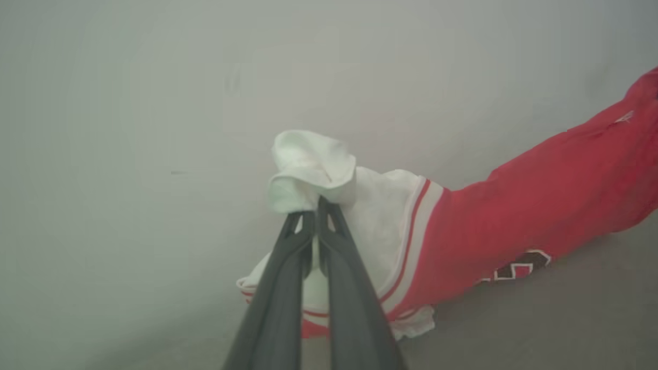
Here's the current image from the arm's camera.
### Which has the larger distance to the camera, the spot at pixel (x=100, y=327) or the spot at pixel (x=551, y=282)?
spot at pixel (x=100, y=327)

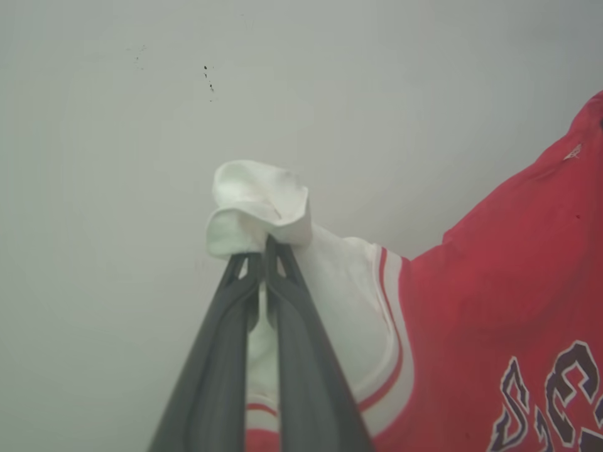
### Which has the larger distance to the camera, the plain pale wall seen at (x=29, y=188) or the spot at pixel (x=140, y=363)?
spot at pixel (x=140, y=363)

